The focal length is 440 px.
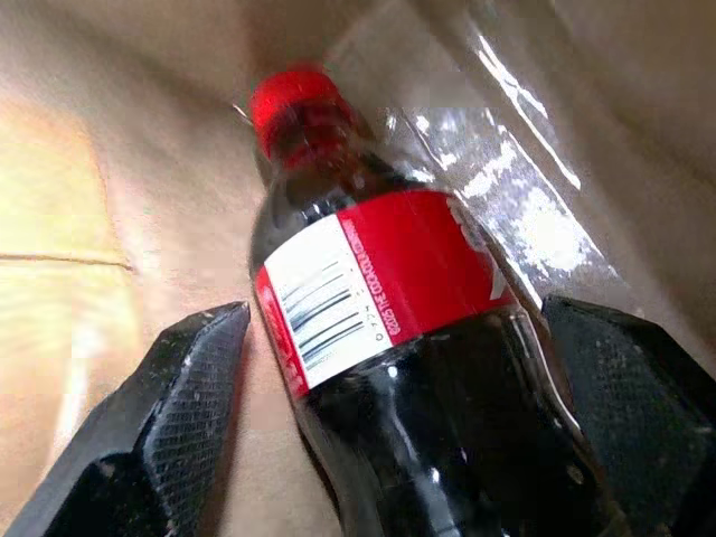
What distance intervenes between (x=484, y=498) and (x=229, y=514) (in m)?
0.052

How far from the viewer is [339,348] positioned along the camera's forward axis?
8.4 cm

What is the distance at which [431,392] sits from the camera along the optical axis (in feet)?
0.256

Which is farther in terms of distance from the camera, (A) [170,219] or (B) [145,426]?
(A) [170,219]

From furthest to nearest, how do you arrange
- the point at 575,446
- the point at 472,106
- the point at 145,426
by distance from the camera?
the point at 472,106 > the point at 575,446 > the point at 145,426

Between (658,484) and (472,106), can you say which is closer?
(658,484)

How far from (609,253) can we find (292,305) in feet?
0.302

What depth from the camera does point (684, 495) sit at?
64 millimetres

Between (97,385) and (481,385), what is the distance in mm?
74

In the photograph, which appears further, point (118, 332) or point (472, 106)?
point (472, 106)

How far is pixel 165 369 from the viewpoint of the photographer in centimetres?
7.0

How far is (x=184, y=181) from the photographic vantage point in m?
0.125

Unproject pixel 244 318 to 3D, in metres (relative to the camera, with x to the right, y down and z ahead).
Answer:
(-0.022, 0.011, 0.093)

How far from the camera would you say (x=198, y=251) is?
11.7 cm

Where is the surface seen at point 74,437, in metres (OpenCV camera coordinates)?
(-0.038, 0.024, 0.061)

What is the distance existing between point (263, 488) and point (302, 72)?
0.108 meters

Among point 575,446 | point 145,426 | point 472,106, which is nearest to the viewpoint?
point 145,426

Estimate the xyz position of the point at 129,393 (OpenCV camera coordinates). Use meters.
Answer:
(-0.034, 0.019, 0.067)

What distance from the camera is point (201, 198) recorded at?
126mm

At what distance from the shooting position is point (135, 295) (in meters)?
0.101

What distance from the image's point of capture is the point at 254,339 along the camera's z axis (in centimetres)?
10.6

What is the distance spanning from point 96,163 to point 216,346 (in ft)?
0.213

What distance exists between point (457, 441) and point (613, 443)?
3.0cm
